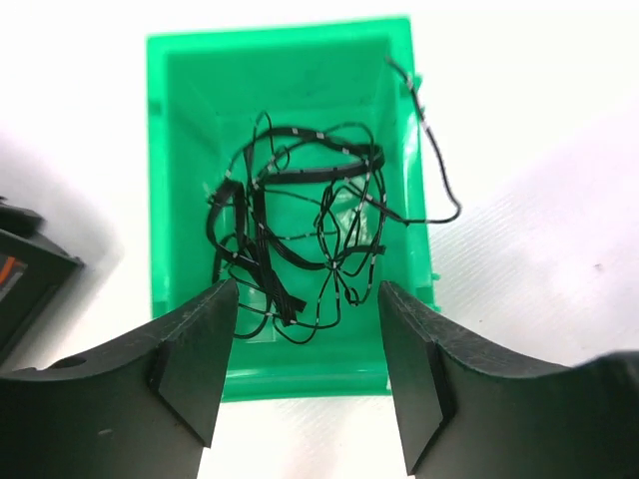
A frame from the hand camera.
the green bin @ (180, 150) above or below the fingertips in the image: Above
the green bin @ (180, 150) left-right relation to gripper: Left
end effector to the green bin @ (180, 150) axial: 6.7 centimetres
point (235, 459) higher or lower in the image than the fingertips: Lower
